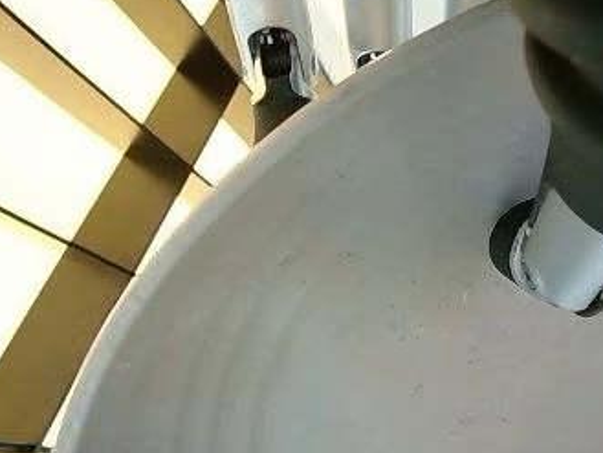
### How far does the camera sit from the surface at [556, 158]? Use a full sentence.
The distance from the camera to the surface at [556, 158] is 7.8 centimetres.

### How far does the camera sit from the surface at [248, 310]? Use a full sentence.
The distance from the camera to the surface at [248, 310] is 11.4 centimetres.

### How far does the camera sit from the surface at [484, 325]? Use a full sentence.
The distance from the camera to the surface at [484, 325] is 12.6 centimetres.

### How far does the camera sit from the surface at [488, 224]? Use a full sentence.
The distance from the camera to the surface at [488, 224] is 11.2 centimetres.

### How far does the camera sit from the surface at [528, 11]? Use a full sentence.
The distance from the camera to the surface at [528, 11] is 6.2 centimetres.

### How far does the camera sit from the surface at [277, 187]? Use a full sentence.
The distance from the camera to the surface at [277, 187] is 9.4 centimetres.

